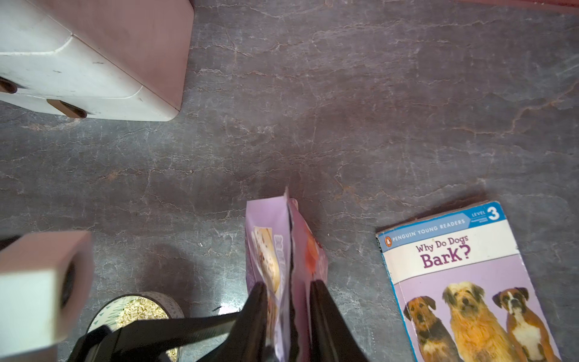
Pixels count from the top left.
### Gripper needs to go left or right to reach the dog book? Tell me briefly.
The dog book? right.

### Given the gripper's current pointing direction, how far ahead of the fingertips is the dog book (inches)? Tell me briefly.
4.2 inches from the fingertips.

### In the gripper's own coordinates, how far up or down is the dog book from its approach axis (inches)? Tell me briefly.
5.9 inches down in the wrist view.

